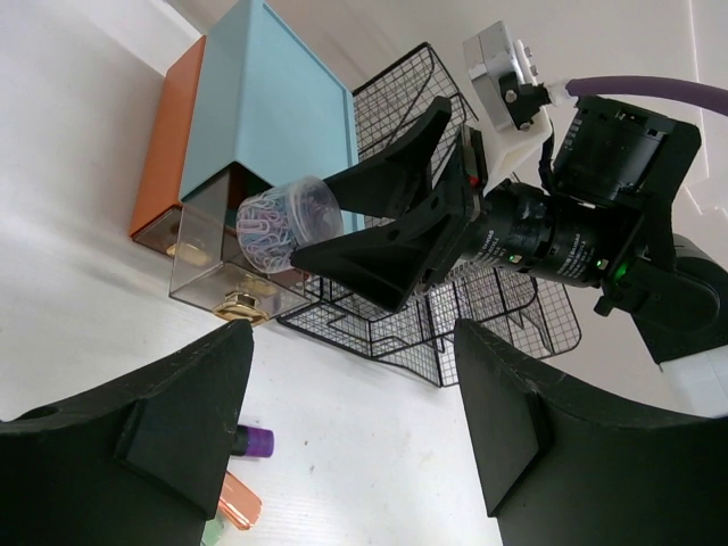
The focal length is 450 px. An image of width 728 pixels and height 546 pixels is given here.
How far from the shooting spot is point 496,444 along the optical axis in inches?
3.95

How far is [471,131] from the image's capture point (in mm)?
271

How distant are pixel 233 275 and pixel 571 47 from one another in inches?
24.62

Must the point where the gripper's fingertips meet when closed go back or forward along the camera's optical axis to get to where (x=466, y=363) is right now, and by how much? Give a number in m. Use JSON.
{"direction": "back", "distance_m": 0.020}

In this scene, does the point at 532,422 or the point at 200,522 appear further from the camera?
the point at 200,522

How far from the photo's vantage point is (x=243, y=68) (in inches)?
14.71

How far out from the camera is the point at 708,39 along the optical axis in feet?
2.13

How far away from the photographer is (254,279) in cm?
31.0

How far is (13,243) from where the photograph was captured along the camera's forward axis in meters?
0.31

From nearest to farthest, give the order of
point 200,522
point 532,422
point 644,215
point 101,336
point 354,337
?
point 532,422 < point 200,522 < point 644,215 < point 101,336 < point 354,337

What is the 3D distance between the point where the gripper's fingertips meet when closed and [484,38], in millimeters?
167

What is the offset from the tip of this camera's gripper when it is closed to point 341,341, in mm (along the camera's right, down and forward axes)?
(-28, 67, 446)

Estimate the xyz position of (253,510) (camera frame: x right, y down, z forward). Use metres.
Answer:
(-0.094, 0.191, 0.366)

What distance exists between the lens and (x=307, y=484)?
1.505ft

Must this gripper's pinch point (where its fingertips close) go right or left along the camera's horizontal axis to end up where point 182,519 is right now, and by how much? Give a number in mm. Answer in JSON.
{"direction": "left", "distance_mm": 33}

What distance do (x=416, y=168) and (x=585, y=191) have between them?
0.355ft

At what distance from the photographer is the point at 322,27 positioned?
0.61 m

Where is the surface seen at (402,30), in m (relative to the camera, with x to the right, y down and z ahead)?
(0.049, -0.350, 0.620)

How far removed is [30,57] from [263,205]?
10.62 inches

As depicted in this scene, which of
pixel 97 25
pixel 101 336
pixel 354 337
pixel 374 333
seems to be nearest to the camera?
pixel 101 336

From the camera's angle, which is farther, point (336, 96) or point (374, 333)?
point (374, 333)

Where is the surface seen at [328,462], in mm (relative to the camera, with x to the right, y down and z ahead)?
(-43, 204, 496)

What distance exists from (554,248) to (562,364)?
72.8cm

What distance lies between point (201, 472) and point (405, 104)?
0.68 meters

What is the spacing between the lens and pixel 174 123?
41.9cm

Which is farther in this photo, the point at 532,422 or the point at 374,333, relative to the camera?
the point at 374,333

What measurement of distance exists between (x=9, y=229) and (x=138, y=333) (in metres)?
0.12
